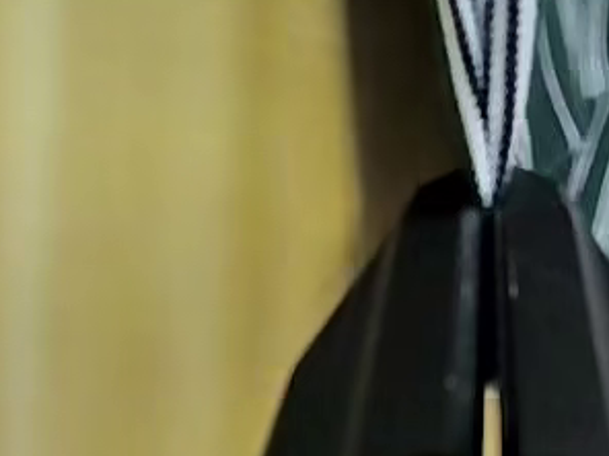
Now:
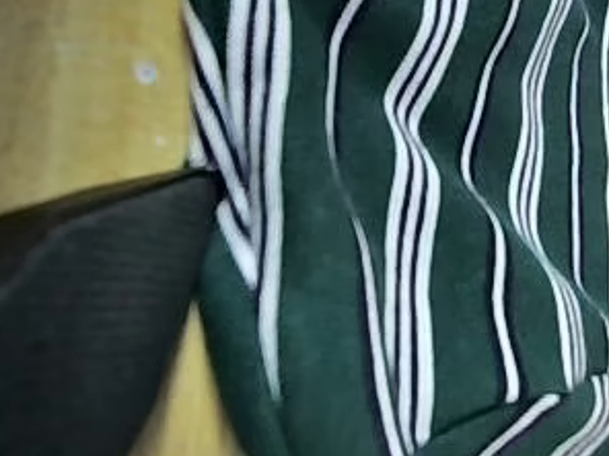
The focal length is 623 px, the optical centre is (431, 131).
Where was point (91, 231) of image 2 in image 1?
on the gripper
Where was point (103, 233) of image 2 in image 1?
on the gripper
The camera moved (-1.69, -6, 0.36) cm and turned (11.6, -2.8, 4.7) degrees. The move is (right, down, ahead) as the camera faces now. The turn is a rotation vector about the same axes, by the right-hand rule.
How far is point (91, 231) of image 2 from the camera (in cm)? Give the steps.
In image 1: it moves with the camera, so can't triangulate
Depth by eye ≈ 6.3 cm
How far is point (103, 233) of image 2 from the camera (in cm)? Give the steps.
In image 1: it moves with the camera, so can't triangulate
Depth by eye ≈ 6.5 cm
